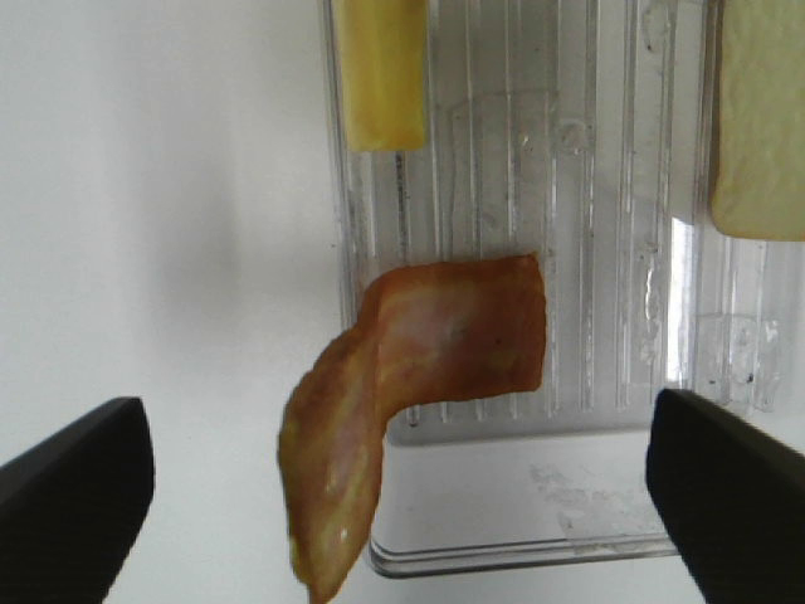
the slice @ (759, 195) position wrt fingertips ... Right 4 in, up 1 in, forward 2 in
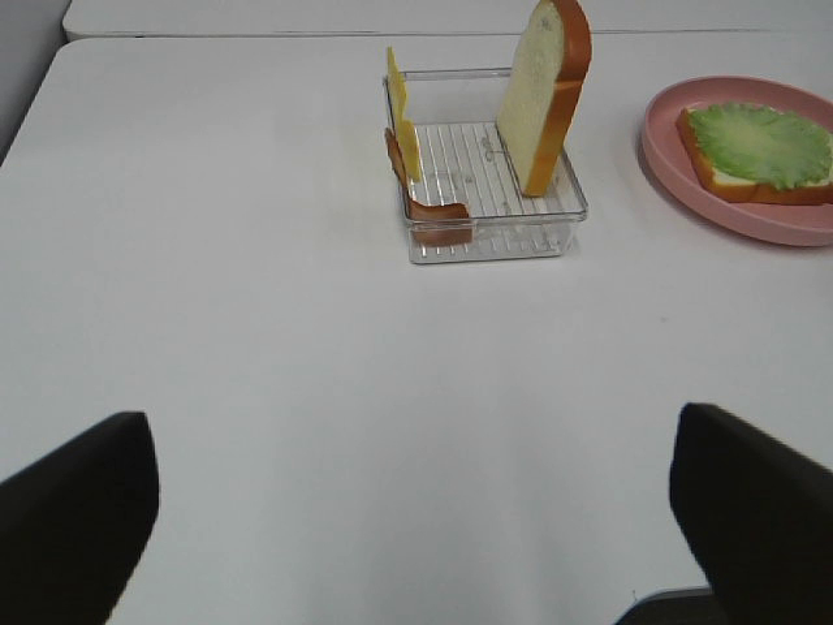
the slice @ (551, 64) position wrt fingertips ... Right 4 in, up 2 in, forward 15 in
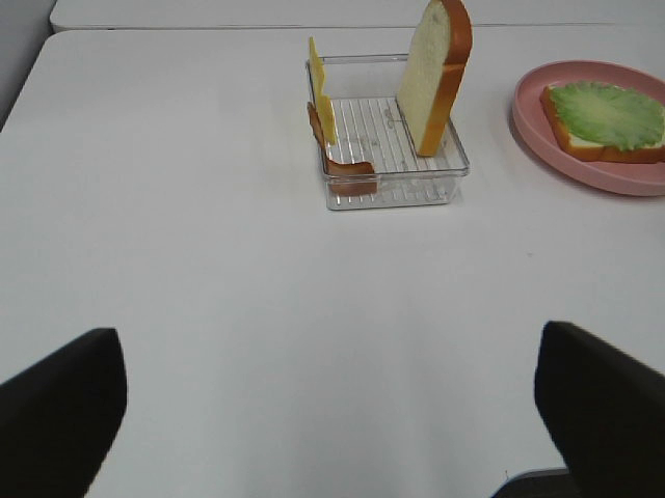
the slice @ (440, 51) position wrt fingertips ... Right 4 in, up 2 in, forward 15 in
